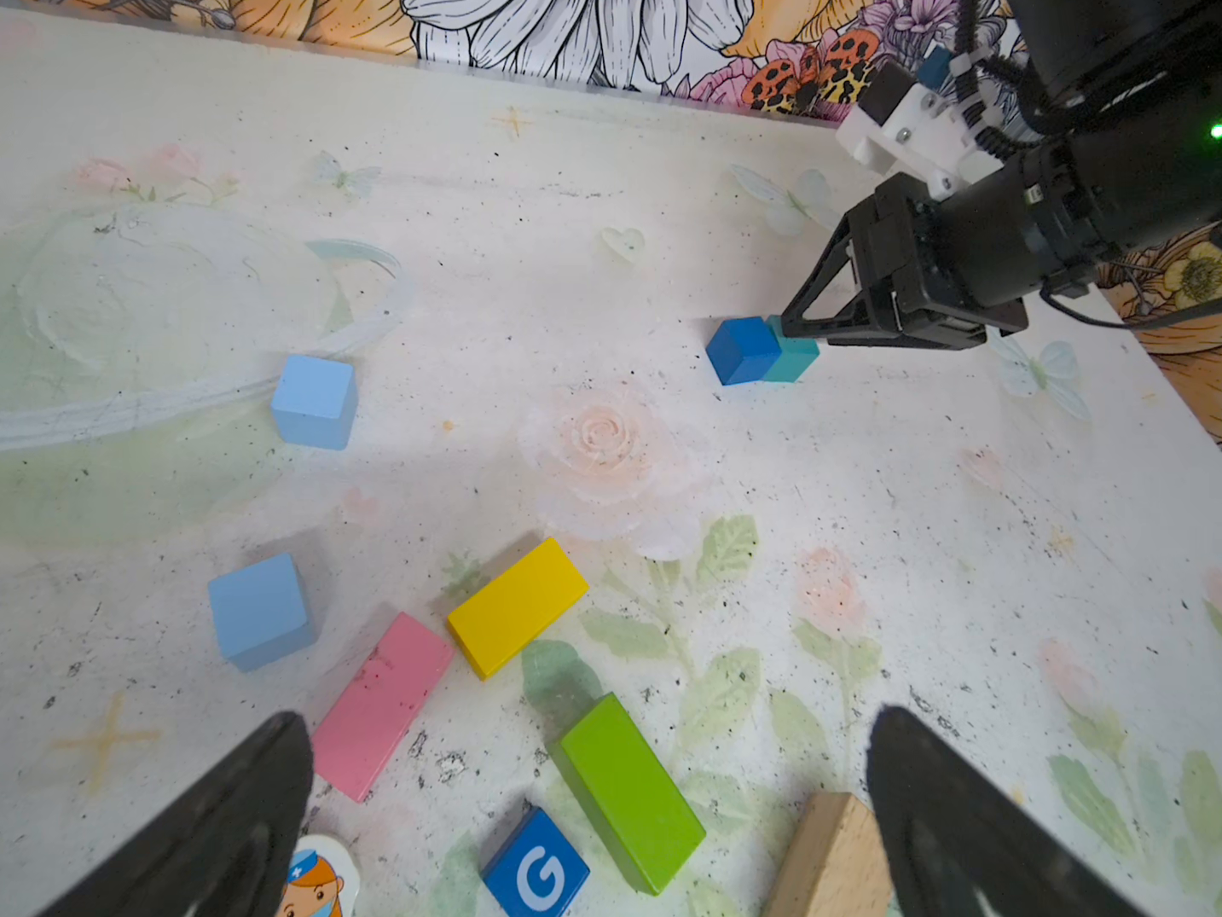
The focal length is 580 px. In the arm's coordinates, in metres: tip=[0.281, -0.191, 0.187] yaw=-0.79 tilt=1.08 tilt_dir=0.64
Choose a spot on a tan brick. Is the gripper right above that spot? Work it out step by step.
Tan brick: at (828, 873)
Going straight down, the gripper lands at: (475, 801)
Error right in the image ≈ 0.139 m
Error up in the image ≈ -0.023 m
Image right, in the arm's axes = (cos(yaw), sin(yaw)) = (cos(-0.79), sin(-0.79)) = (0.704, -0.710)
Image up, in the arm's axes = (-sin(yaw), cos(yaw)) = (0.710, 0.704)
Move = error right · image right + error up · image up = 0.139 · (0.704, -0.710) + (-0.023) · (0.710, 0.704) = (0.082, -0.115) m
New position = tip + move = (0.281, -0.191) + (0.082, -0.115) = (0.363, -0.306) m
Distance to move = √(0.082² + (-0.115)²) = 0.141 m
Lined up (within 0.02 m)? 0.141 ≥ 0.02, so no
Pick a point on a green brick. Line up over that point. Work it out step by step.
Green brick: at (628, 794)
Going straight down, the gripper lands at: (475, 801)
Error right in the image ≈ 0.056 m
Error up in the image ≈ 0.001 m
Image right, in the arm's axes = (cos(yaw), sin(yaw)) = (cos(-0.79), sin(-0.79)) = (0.704, -0.710)
Image up, in the arm's axes = (-sin(yaw), cos(yaw)) = (0.710, 0.704)
Move = error right · image right + error up · image up = 0.056 · (0.704, -0.710) + 0.001 · (0.710, 0.704) = (0.040, -0.039) m
New position = tip + move = (0.281, -0.191) + (0.040, -0.039) = (0.321, -0.230) m
Distance to move = √(0.040² + (-0.039)²) = 0.056 m
Lined up before moving (within 0.02 m)? 0.056 ≥ 0.02, so no
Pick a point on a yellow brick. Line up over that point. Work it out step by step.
Yellow brick: at (517, 606)
Going straight down, the gripper lands at: (475, 801)
Error right in the image ≈ 0.010 m
Error up in the image ≈ 0.069 m
Image right, in the arm's axes = (cos(yaw), sin(yaw)) = (cos(-0.79), sin(-0.79)) = (0.704, -0.710)
Image up, in the arm's axes = (-sin(yaw), cos(yaw)) = (0.710, 0.704)
Move = error right · image right + error up · image up = 0.010 · (0.704, -0.710) + 0.069 · (0.710, 0.704) = (0.056, 0.041) m
New position = tip + move = (0.281, -0.191) + (0.056, 0.041) = (0.337, -0.150) m
Distance to move = √(0.056² + 0.041²) = 0.069 m
Lined up before moving (within 0.02 m)? 0.069 ≥ 0.02, so no
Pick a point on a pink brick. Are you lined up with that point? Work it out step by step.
Pink brick: at (385, 705)
Going straight down, the gripper lands at: (475, 801)
Error right in the image ≈ -0.040 m
Error up in the image ≈ 0.030 m
Image right, in the arm's axes = (cos(yaw), sin(yaw)) = (cos(-0.79), sin(-0.79)) = (0.704, -0.710)
Image up, in the arm's axes = (-sin(yaw), cos(yaw)) = (0.710, 0.704)
Move = error right · image right + error up · image up = -0.040 · (0.704, -0.710) + 0.030 · (0.710, 0.704) = (-0.007, 0.050) m
New position = tip + move = (0.281, -0.191) + (-0.007, 0.050) = (0.274, -0.141) m
Distance to move = √((-0.007)² + 0.050²) = 0.050 m
Lined up (within 0.02 m)? 0.050 ≥ 0.02, so no
